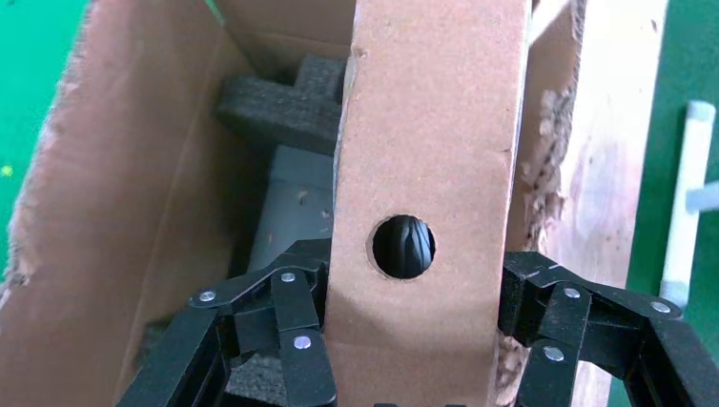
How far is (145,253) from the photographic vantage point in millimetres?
358

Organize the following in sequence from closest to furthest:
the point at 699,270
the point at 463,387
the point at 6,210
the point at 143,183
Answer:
the point at 463,387
the point at 143,183
the point at 6,210
the point at 699,270

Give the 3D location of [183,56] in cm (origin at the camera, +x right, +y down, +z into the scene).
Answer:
(-15.0, -12.5, 36.3)

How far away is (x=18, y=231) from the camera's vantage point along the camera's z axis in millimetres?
248

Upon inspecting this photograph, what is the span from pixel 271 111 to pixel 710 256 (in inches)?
46.37

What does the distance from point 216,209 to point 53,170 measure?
19.6 cm

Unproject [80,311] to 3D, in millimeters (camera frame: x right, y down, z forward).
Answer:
(-200, 77, 301)

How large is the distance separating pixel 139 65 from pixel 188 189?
0.123 metres

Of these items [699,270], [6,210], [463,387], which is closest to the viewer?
[463,387]

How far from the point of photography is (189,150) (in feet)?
1.287

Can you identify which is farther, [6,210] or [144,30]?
[6,210]

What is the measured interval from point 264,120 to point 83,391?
267 mm

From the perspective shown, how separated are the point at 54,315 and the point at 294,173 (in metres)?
0.253

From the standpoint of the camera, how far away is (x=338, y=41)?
1.331 ft

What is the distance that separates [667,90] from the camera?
1.073 meters

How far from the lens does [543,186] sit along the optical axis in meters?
0.258

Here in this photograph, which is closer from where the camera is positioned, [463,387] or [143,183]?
[463,387]

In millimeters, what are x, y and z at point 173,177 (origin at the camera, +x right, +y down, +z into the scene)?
(-166, -23, 377)

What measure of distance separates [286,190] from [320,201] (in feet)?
0.135

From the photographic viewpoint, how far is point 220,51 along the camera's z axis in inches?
16.14

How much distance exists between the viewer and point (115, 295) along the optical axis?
0.334 meters

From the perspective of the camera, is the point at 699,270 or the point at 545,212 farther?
the point at 699,270

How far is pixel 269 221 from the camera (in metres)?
0.474
